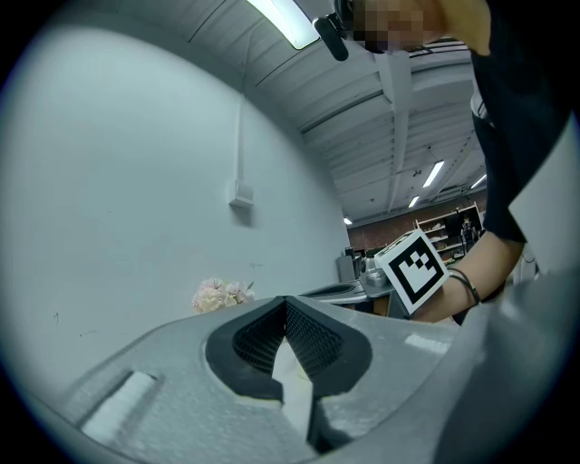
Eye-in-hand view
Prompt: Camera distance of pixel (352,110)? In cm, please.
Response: 121.4 cm

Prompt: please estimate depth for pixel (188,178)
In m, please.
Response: 0.369 m

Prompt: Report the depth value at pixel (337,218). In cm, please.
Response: 169.5 cm

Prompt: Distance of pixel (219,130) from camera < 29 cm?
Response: no

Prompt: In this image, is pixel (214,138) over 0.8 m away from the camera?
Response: no

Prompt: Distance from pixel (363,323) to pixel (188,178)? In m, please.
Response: 0.523 m

